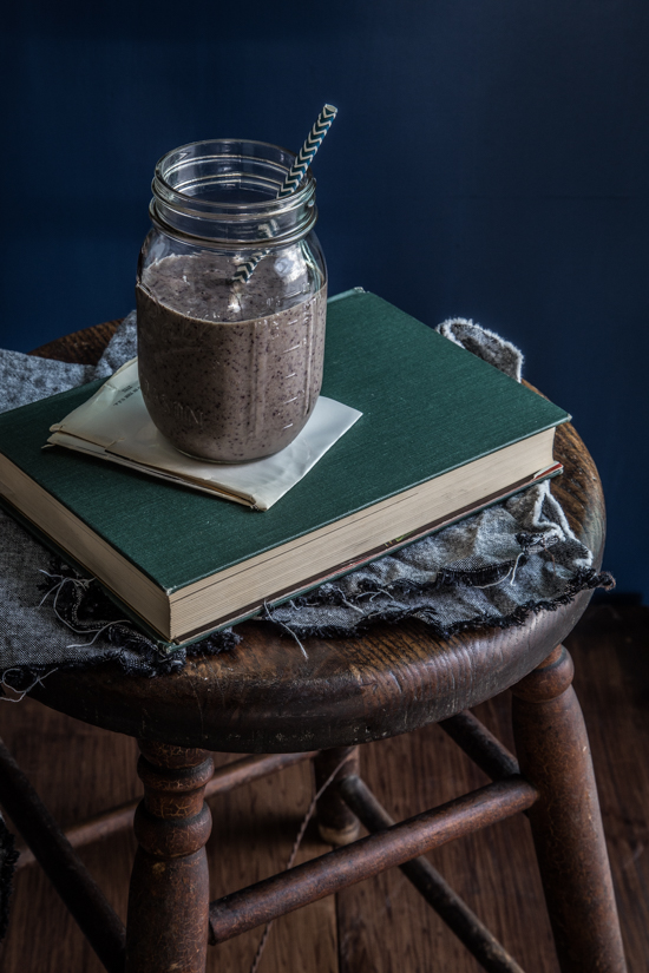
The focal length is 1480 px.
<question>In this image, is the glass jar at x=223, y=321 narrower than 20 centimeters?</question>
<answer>Yes.</answer>
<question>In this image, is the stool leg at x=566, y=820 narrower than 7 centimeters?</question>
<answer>Yes.</answer>
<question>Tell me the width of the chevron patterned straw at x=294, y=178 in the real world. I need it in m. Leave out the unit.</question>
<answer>0.006</answer>
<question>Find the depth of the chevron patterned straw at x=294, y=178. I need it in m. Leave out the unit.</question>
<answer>0.590</answer>
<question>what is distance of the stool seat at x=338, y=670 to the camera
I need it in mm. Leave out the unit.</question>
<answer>598</answer>
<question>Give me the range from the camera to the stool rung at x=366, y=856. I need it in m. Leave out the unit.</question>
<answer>0.742</answer>
